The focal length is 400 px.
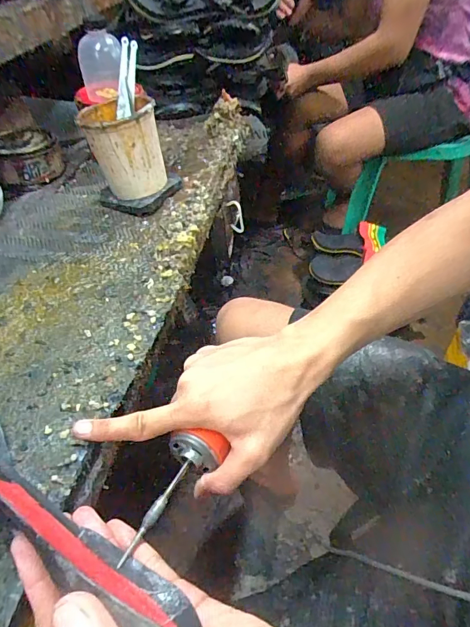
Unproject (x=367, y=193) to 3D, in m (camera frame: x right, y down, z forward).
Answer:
(0.431, -0.391, 1.311)

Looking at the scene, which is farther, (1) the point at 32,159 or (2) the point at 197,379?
(1) the point at 32,159

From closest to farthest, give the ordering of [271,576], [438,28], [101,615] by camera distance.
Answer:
[101,615], [271,576], [438,28]

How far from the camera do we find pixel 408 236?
1.181ft

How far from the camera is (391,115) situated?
107.2 centimetres

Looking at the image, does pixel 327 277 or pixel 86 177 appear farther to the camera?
pixel 327 277

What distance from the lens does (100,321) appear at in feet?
1.334

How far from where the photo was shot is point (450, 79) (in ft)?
3.455

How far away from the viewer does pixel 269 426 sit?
302 millimetres

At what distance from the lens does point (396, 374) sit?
441 mm

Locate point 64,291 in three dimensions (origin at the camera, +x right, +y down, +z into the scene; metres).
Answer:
(-0.186, -0.024, 0.441)

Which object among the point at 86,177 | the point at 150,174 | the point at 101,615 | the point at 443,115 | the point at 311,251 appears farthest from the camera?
the point at 311,251

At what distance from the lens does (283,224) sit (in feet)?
5.330

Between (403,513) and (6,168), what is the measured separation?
0.635 meters

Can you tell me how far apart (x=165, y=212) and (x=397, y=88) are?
86.0 centimetres

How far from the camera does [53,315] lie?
16.42 inches

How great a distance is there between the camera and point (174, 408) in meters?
0.301

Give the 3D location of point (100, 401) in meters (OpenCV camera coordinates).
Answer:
(-0.113, 0.074, 0.340)

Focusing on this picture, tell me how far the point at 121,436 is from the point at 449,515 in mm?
282

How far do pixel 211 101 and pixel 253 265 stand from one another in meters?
0.679

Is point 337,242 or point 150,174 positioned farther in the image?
point 337,242

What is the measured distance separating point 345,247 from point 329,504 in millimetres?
667

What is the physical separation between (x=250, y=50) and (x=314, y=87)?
0.443 meters
